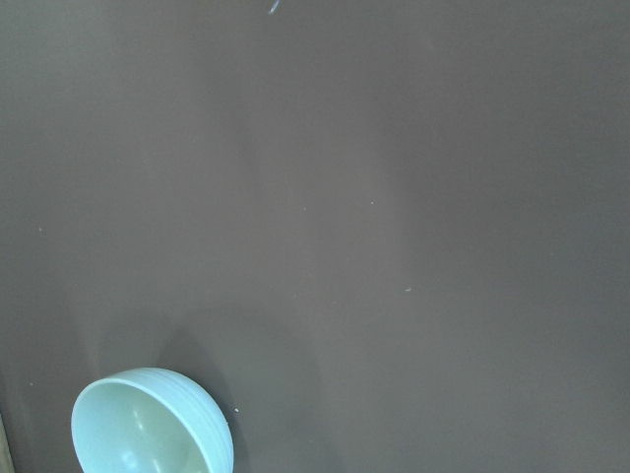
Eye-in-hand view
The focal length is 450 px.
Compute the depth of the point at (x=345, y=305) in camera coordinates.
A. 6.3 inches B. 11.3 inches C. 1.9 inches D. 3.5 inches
B.
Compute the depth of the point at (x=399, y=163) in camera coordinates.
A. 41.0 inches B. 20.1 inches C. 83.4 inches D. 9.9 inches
D.
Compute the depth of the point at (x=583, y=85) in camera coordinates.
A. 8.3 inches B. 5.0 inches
A.
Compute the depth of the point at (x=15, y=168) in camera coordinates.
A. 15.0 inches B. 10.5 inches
A.
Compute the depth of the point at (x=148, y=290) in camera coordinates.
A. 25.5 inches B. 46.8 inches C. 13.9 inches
C.
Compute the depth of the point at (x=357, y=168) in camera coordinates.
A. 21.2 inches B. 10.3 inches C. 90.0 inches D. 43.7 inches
B.
